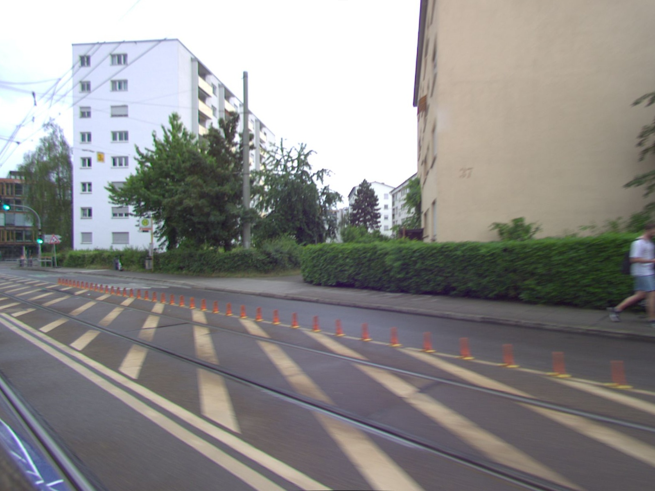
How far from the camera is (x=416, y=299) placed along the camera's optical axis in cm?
1181

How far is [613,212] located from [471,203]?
4196mm

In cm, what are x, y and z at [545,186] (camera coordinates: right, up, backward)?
(678, 178, -1237)

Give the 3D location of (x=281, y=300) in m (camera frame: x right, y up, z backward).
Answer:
(-1.49, -1.74, -13.47)

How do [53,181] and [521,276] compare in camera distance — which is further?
[53,181]

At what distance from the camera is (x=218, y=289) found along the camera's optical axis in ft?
54.5

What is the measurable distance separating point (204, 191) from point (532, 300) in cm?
1696

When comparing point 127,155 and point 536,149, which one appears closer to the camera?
point 536,149

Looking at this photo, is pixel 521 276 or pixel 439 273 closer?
pixel 521 276

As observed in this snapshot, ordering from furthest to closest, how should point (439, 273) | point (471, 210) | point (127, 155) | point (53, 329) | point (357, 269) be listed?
point (127, 155) → point (357, 269) → point (471, 210) → point (439, 273) → point (53, 329)

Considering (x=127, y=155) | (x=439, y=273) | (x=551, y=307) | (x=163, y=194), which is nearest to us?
(x=551, y=307)

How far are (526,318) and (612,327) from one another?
4.86 ft

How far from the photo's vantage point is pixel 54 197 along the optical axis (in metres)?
51.0

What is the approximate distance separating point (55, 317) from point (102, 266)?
89.3 ft

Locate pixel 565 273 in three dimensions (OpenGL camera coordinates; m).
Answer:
(5.60, -0.63, -9.36)

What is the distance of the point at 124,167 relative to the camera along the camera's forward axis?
46.9 meters

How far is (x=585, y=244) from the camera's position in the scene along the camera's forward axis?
9179 mm

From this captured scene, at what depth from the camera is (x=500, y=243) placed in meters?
11.5

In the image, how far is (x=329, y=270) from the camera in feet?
50.0

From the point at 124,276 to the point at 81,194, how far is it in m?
27.4

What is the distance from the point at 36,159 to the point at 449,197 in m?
55.6

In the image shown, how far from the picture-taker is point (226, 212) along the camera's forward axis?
22494mm

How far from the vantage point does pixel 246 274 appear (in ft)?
72.1
